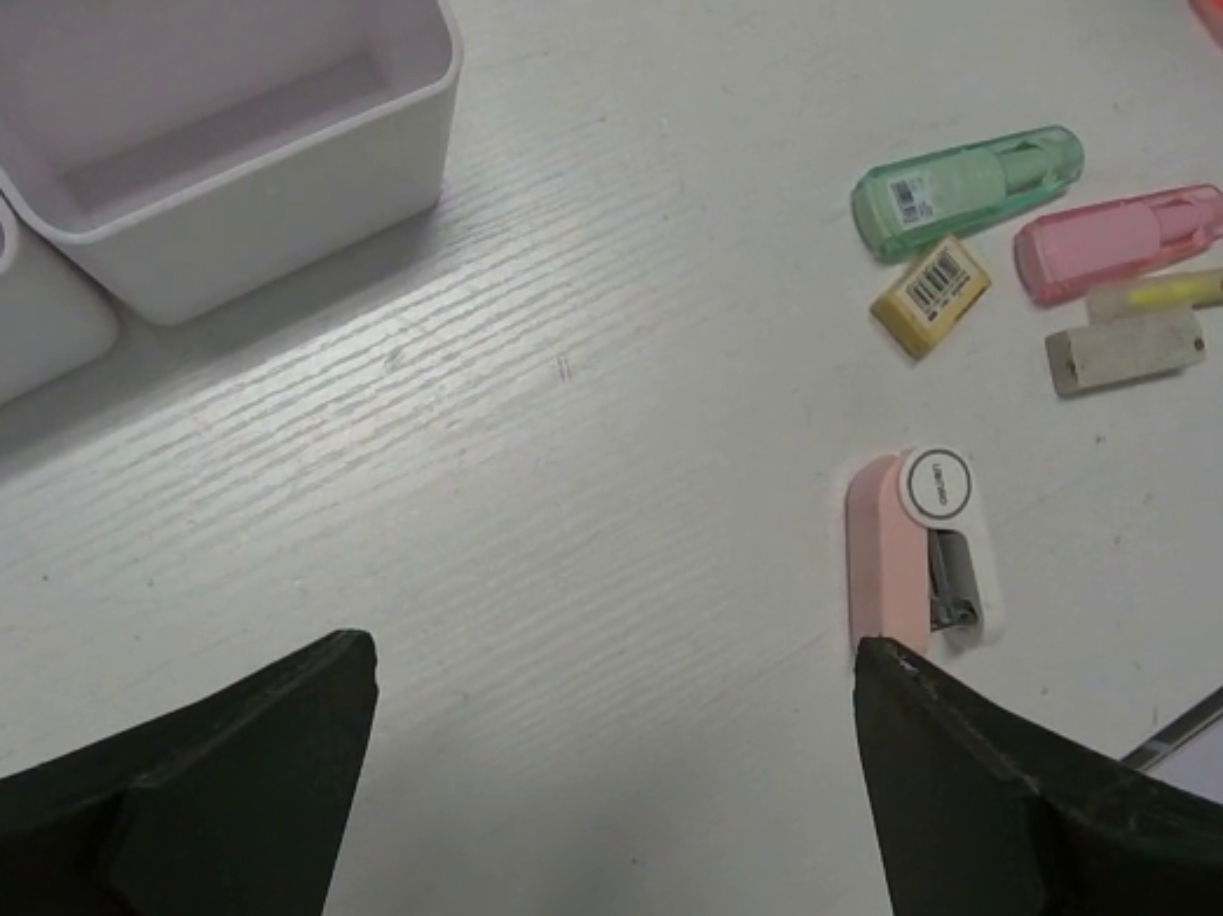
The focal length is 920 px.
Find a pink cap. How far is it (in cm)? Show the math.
Pixel: (1069, 251)
Edges: (1114, 203), (1135, 275)
Apparent size = sqrt((1135 - 1114)^2 + (275 - 203)^2) = 75 px
Real size ≈ 2.5 cm
Distance from the camera = focal length * real size / apparent size = 920 * 2.5 / 75 = 30.7 cm
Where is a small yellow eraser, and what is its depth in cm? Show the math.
Pixel: (945, 284)
Edges: (893, 336), (971, 258)
Apparent size = sqrt((971 - 893)^2 + (336 - 258)^2) = 110 px
Real size ≈ 3.5 cm
Distance from the camera = focal length * real size / apparent size = 920 * 3.5 / 110 = 29.3 cm
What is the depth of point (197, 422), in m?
0.25
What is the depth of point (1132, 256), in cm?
30.9
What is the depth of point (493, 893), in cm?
26.4
